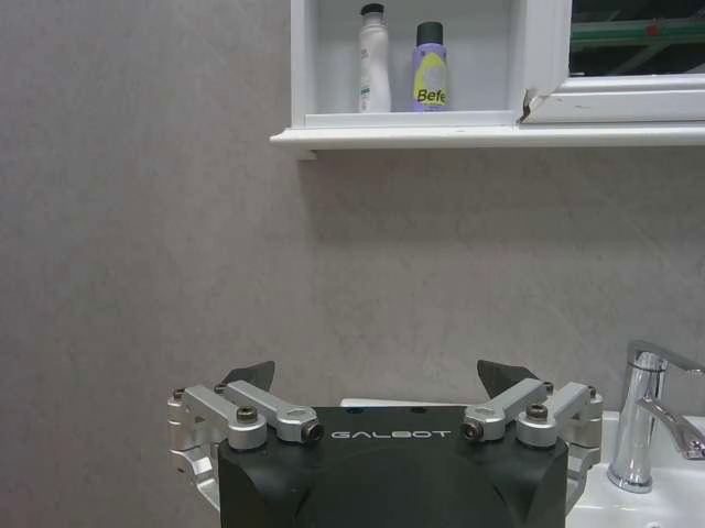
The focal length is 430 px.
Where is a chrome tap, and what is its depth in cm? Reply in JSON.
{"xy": [647, 360], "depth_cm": 52.0}
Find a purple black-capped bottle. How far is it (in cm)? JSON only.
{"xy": [430, 54], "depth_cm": 55.0}
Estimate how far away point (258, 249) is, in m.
0.675
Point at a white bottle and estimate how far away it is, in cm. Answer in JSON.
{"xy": [376, 92], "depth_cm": 56.7}
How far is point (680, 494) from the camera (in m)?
0.545
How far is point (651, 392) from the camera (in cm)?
52.6
